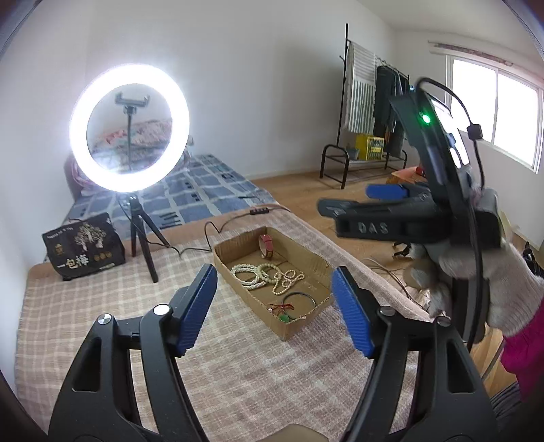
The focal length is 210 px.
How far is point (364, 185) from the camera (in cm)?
203.1
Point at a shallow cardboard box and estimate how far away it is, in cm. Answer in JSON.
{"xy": [245, 289], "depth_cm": 35.5}
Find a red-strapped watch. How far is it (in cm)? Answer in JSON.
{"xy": [266, 245], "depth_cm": 48.7}
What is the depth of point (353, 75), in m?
1.53
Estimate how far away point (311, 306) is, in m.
0.39
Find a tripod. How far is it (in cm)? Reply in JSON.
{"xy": [129, 126], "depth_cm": 30.9}
